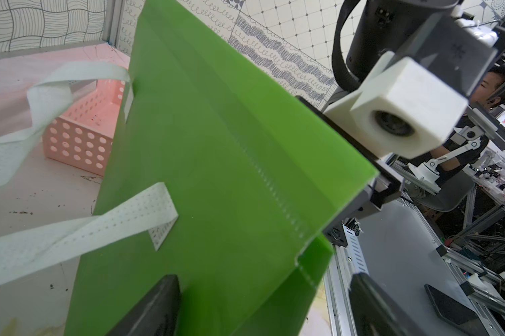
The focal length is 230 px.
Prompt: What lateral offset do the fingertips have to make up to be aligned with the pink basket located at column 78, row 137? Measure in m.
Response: Left 0.252 metres

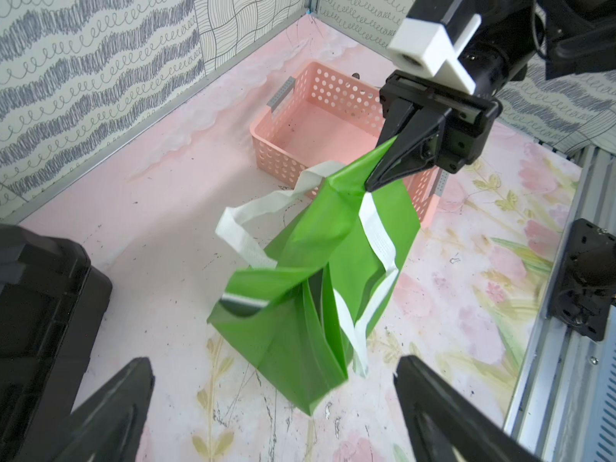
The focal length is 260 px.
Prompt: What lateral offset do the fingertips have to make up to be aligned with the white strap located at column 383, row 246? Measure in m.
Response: Right 0.119 metres

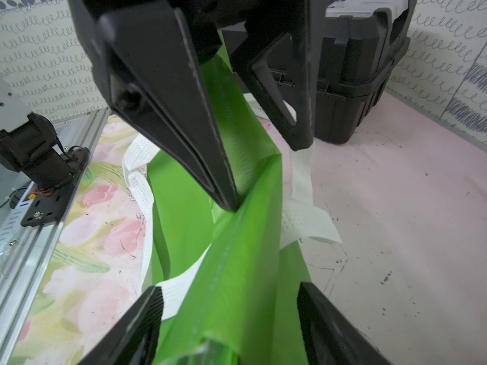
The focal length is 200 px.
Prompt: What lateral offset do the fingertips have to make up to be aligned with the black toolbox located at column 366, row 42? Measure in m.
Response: Right 0.175 metres

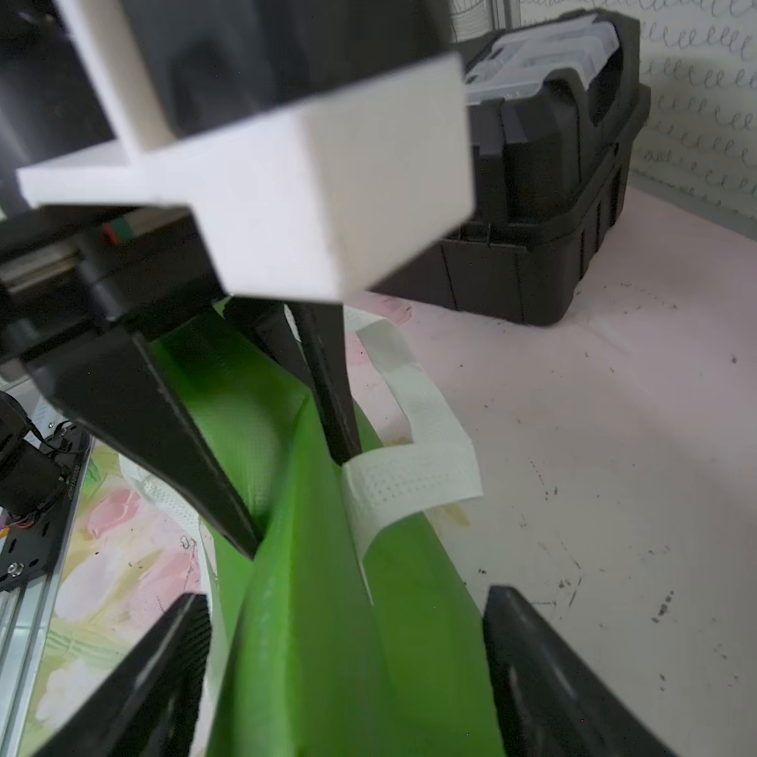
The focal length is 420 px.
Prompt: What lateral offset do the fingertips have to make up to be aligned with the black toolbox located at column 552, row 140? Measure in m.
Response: Right 0.136 metres

